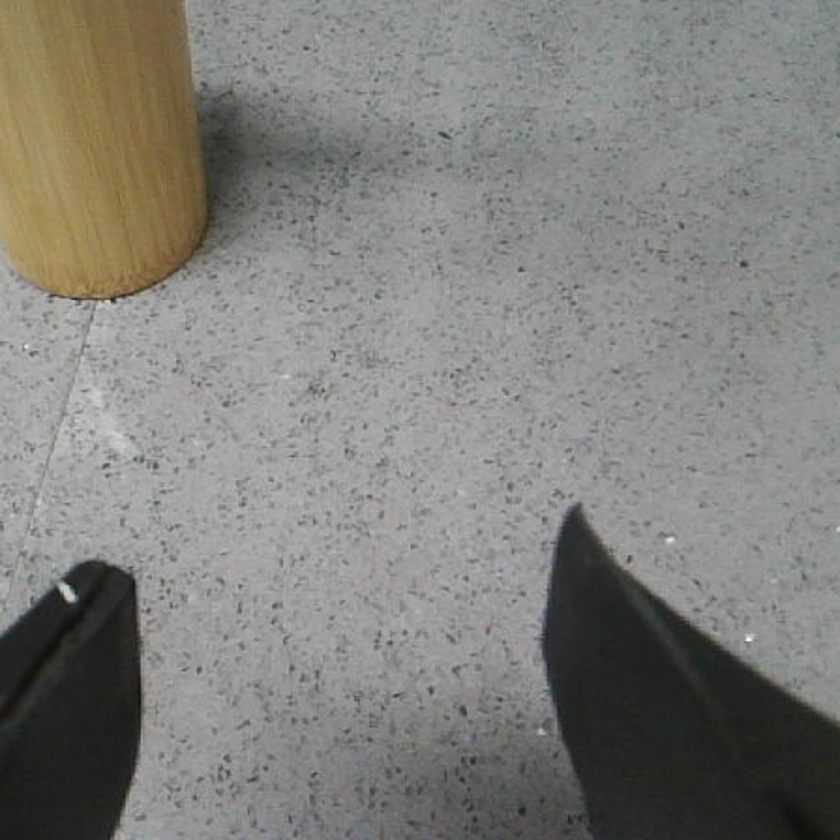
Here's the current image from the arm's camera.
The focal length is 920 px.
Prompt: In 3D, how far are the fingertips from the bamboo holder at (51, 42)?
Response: 19.0 centimeters, roughly.

